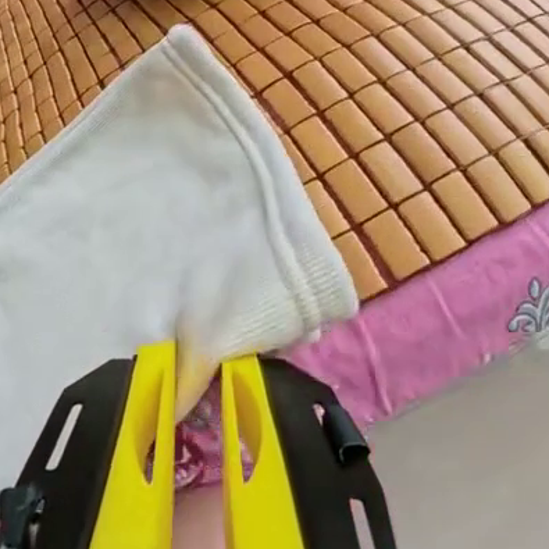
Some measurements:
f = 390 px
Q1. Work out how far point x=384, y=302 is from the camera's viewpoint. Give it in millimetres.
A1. About 236 millimetres

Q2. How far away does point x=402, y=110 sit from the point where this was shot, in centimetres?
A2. About 26.3 centimetres

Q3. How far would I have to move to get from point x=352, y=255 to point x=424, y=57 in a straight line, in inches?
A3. About 6.7 inches

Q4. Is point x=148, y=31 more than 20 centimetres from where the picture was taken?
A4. Yes

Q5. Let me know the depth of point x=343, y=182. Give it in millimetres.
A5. About 258 millimetres

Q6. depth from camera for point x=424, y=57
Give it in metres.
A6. About 0.272 metres

